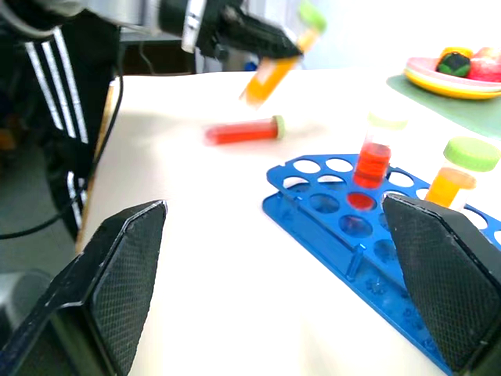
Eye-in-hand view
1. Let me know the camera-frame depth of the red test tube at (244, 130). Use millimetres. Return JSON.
{"answer_mm": 411}
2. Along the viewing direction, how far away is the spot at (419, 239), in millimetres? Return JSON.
{"answer_mm": 80}
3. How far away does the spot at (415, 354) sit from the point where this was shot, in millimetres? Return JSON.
{"answer_mm": 207}
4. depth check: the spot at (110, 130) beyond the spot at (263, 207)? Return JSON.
{"answer": true}
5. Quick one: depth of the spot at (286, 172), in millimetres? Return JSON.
{"answer_mm": 302}
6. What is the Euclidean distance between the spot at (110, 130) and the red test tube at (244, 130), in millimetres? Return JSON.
{"answer_mm": 196}
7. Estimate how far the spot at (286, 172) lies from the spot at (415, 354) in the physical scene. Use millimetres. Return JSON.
{"answer_mm": 177}
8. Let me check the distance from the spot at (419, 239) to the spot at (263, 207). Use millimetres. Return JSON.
{"answer_mm": 240}
